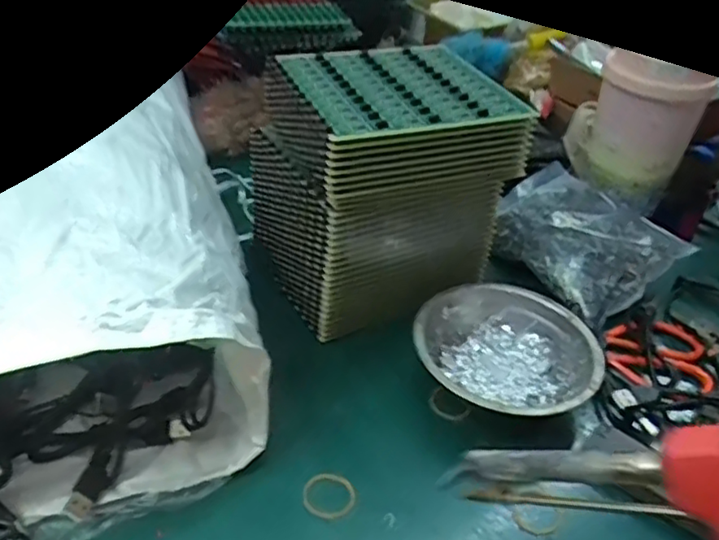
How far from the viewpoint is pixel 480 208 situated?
0.52m

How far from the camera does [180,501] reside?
0.37 metres

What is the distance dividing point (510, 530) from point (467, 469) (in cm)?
10.3

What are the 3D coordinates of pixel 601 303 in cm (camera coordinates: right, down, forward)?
(19.8, 2.8, 51.8)

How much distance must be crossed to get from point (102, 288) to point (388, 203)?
223 mm

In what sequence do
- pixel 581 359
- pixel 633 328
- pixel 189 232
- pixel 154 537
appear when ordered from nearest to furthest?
pixel 154 537
pixel 189 232
pixel 581 359
pixel 633 328

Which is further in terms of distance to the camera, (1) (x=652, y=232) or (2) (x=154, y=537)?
(1) (x=652, y=232)

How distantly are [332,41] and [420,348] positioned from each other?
1.621 ft

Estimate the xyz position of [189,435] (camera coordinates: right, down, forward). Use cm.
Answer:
(-10.8, 10.5, 40.3)

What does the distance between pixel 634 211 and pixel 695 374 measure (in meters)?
0.16

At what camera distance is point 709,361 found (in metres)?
0.47

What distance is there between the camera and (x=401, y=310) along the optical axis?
1.703 ft

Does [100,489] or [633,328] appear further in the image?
[633,328]

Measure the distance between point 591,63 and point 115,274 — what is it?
0.65m

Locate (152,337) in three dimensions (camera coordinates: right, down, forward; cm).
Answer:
(-10.0, 3.2, 30.6)

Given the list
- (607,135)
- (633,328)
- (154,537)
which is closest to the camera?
(154,537)

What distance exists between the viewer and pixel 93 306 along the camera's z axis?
12.18 inches

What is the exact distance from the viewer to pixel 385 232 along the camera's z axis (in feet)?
1.59

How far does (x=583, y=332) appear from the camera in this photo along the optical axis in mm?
457

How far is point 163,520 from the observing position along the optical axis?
1.190 feet

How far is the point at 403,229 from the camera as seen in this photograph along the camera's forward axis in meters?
0.49

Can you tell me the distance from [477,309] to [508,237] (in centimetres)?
11.4

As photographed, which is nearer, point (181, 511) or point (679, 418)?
point (181, 511)
